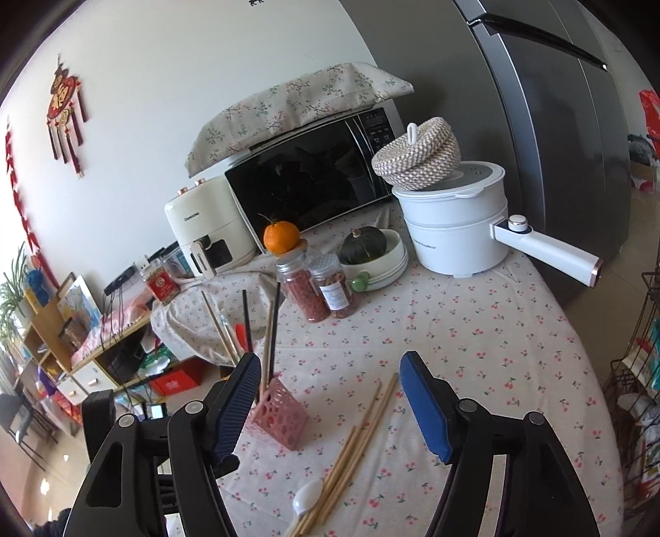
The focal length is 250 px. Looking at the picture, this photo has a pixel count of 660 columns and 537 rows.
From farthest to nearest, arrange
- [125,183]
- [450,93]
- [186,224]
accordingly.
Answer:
[125,183]
[186,224]
[450,93]

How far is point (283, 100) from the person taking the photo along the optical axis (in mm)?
468

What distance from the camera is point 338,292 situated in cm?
47.2

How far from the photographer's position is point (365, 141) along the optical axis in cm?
55.9

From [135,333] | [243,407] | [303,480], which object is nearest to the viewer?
[243,407]

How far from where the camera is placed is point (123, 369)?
2.734 ft

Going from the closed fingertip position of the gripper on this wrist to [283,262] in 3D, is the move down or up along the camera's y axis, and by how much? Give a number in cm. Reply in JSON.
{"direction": "up", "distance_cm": 9.0}

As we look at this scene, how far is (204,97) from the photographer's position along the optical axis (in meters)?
0.667

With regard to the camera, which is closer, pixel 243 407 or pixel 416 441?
pixel 243 407

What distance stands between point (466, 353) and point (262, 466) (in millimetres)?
335

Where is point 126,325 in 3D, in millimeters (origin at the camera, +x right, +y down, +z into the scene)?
(-828, 140, 775)

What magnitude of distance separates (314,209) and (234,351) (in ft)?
1.456

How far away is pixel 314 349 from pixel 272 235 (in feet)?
0.851

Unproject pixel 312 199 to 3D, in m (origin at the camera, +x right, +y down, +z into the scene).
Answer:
(-0.049, -0.236, 0.631)

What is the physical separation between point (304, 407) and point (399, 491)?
0.653 feet

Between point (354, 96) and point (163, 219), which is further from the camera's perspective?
point (163, 219)

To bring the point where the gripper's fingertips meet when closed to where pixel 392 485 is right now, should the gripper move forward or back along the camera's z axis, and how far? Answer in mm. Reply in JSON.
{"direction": "forward", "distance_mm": 88}

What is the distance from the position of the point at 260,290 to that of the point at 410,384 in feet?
2.152

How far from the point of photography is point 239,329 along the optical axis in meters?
0.325

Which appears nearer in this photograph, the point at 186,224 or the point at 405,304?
the point at 405,304

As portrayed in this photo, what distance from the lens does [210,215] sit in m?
0.655

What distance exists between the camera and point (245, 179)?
22.29 inches

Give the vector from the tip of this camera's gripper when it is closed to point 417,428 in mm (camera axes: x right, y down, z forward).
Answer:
(104, 132, 137)

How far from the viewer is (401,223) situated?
72.9 centimetres

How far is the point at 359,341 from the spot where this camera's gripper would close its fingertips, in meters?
0.315

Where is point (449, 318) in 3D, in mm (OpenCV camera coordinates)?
(196, 46, 390)

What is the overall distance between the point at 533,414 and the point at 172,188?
44.36 inches
